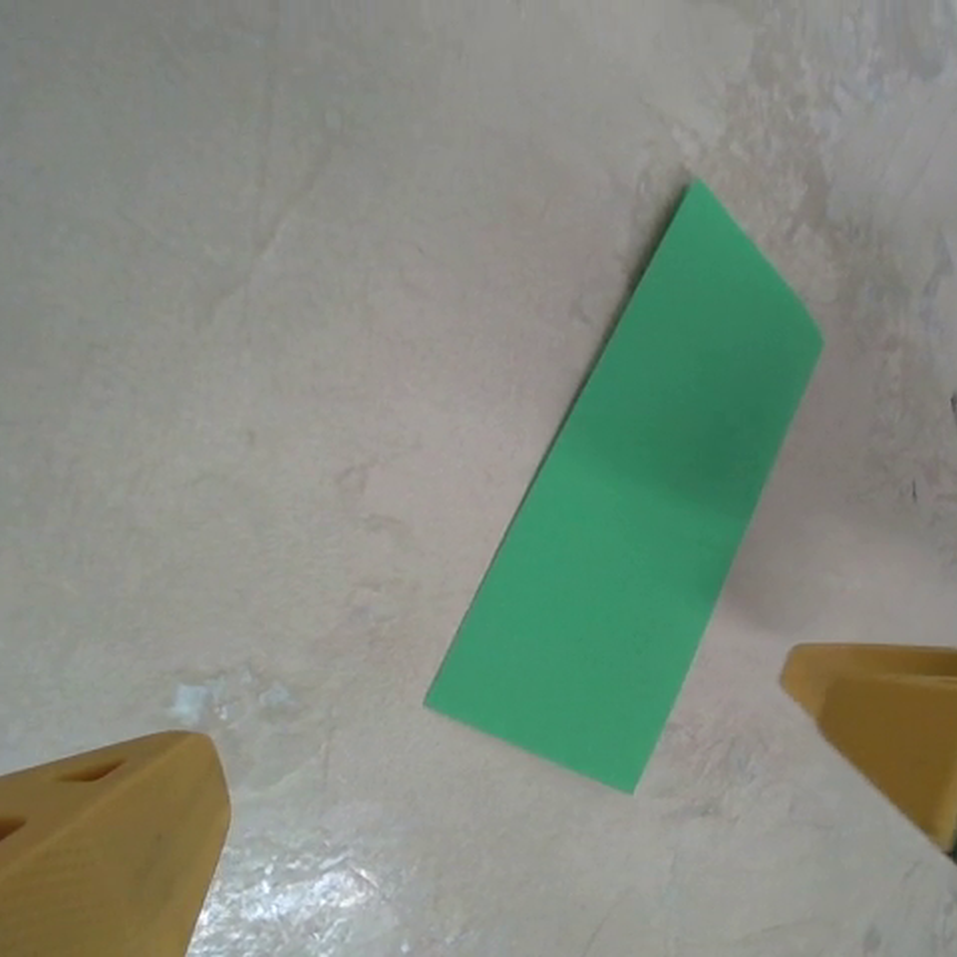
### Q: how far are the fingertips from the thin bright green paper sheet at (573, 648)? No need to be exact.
164 millimetres

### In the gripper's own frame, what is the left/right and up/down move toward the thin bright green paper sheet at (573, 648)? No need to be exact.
9 millimetres left, then 92 millimetres down

